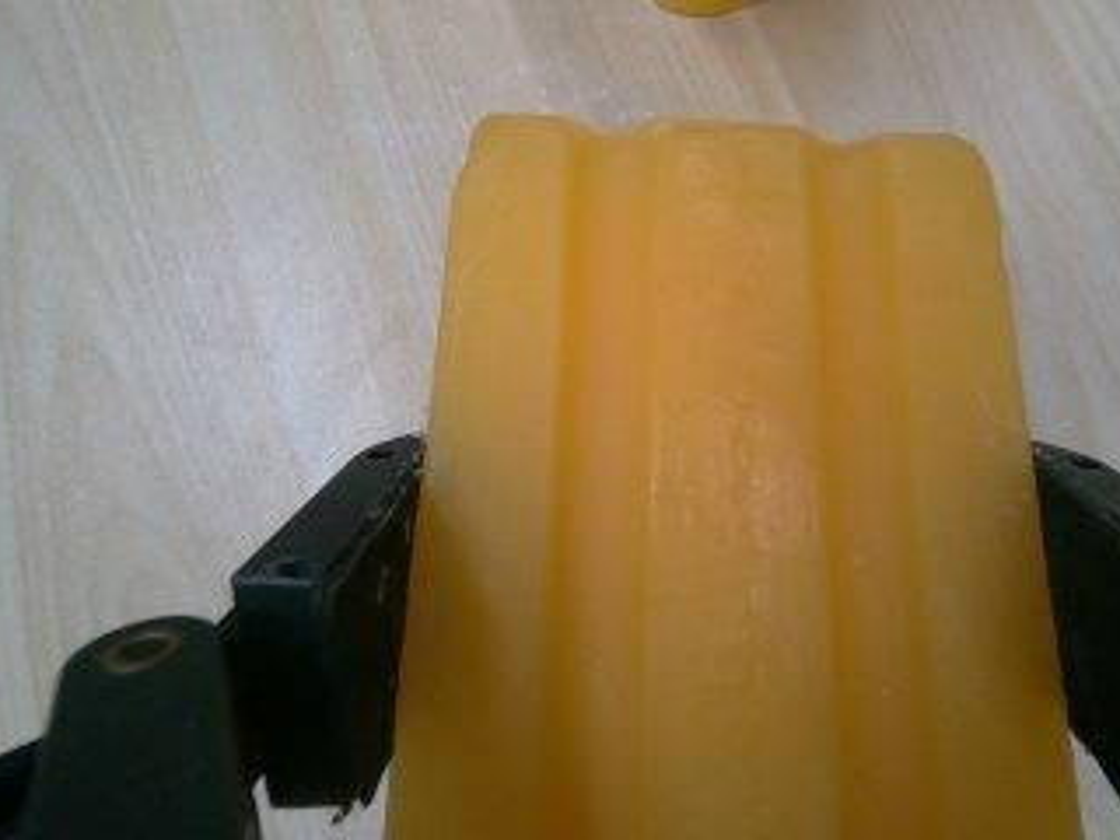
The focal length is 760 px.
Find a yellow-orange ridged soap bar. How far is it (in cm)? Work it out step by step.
Pixel: (729, 652)
Edge pixels: (425, 479), (1030, 479)
Size in pixels = 1030 − 425 = 605 px
Actual size ≈ 6.5 cm
Distance = focal length × actual size ÷ size in pixels = 760 × 6.5 ÷ 605 = 8.2 cm
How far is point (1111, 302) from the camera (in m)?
0.161
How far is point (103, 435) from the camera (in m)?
0.153
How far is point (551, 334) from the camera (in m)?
0.085
